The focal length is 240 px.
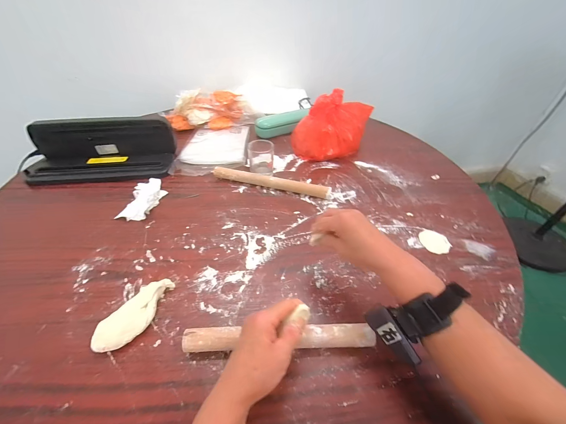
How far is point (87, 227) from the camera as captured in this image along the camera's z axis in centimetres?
48.5

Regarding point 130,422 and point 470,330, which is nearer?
point 470,330

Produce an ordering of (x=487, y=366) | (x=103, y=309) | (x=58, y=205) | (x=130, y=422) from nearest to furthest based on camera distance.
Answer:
(x=487, y=366) → (x=130, y=422) → (x=103, y=309) → (x=58, y=205)

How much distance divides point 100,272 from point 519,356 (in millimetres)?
565

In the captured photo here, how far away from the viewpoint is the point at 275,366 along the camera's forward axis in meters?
0.240

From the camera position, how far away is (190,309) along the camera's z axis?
365 millimetres

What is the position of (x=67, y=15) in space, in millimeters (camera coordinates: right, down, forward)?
(-930, -851, 1030)

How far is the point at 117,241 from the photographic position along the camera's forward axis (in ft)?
1.510

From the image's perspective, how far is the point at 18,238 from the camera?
0.448 meters

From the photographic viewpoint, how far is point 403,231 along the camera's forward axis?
50.3cm

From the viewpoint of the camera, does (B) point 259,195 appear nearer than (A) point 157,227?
No

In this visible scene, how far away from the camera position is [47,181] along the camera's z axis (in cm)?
58.7

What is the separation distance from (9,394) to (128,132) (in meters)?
0.577

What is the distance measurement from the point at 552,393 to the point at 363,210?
0.382m

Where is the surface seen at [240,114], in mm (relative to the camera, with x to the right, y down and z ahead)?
(-151, -349, 855)

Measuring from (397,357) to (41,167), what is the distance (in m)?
0.902

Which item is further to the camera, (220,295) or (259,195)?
(259,195)

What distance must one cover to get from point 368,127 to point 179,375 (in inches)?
34.83

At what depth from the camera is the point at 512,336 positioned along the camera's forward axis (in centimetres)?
35.3

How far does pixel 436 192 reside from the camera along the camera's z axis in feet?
2.000

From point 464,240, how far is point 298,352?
16.07 inches

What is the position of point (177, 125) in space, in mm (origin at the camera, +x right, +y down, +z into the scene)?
(-358, -295, 807)

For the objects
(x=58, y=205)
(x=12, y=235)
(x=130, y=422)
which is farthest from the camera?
(x=58, y=205)
